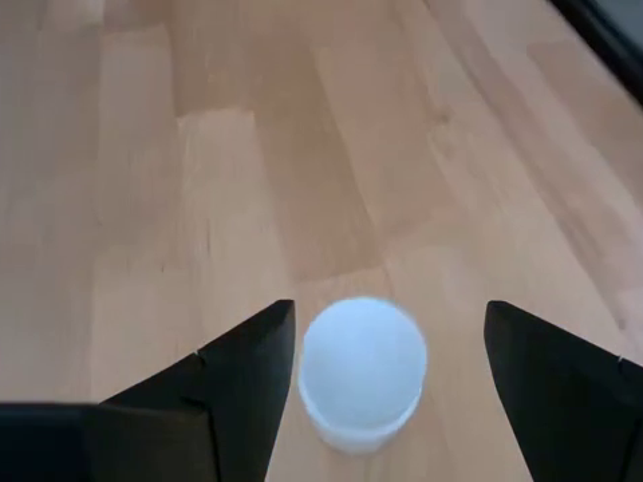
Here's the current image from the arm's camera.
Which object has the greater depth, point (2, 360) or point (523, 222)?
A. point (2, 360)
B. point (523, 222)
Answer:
B. point (523, 222)
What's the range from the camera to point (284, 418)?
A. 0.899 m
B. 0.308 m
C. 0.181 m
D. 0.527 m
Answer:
C. 0.181 m
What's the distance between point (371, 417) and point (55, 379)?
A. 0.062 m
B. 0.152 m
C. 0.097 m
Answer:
B. 0.152 m
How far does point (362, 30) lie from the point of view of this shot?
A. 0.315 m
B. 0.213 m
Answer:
A. 0.315 m
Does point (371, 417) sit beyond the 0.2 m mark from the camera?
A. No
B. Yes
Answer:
A. No
